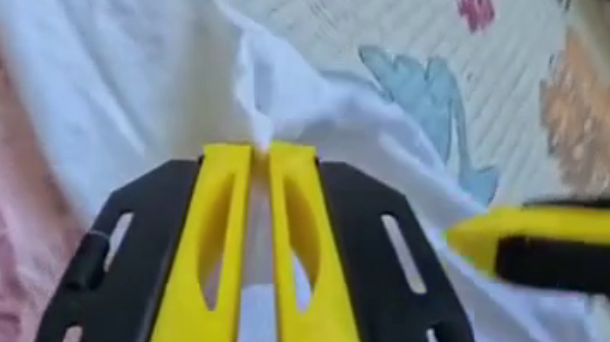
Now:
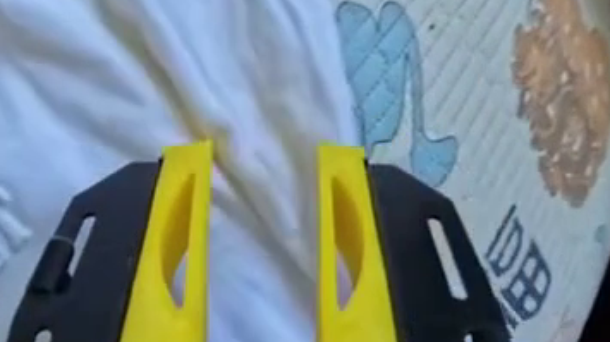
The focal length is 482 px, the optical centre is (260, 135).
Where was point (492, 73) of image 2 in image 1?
[523, 117]
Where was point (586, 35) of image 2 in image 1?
[605, 89]
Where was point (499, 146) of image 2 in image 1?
[534, 179]
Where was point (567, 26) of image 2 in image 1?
[586, 81]
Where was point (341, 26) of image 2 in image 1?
[398, 74]
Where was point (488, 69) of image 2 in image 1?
[519, 114]
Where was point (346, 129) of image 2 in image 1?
[405, 152]
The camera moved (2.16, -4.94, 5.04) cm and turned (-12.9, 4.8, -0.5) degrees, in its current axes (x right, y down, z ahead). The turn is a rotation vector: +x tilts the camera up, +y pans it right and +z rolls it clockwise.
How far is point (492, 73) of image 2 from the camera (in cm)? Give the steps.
Match in image 1: (523, 117)
Lens distortion: too large to triangulate
Depth: about 29.3 cm
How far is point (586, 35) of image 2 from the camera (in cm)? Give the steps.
Match in image 1: (605, 89)
Lens distortion: too large to triangulate
Depth: about 38.0 cm
